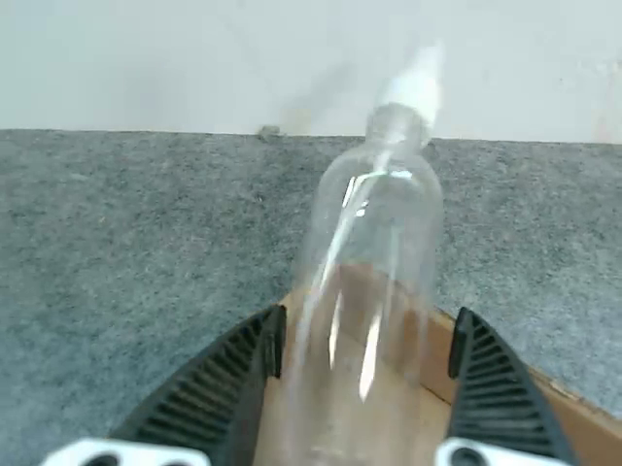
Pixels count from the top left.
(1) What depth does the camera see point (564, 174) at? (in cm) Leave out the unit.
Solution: 25.6
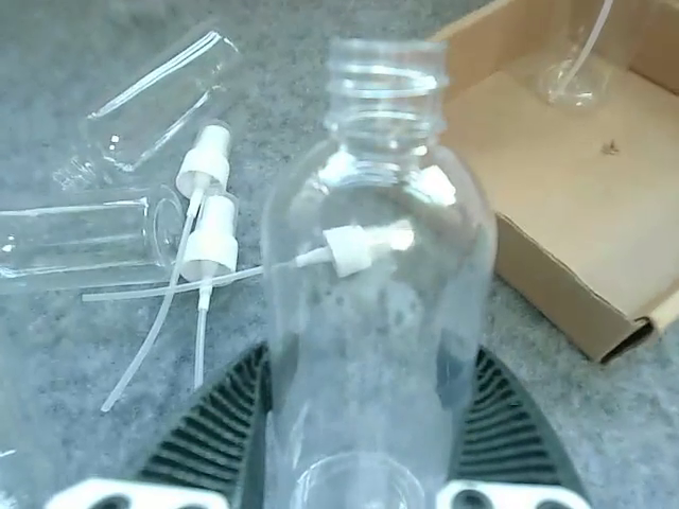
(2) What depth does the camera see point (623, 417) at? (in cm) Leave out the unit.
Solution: 17.3
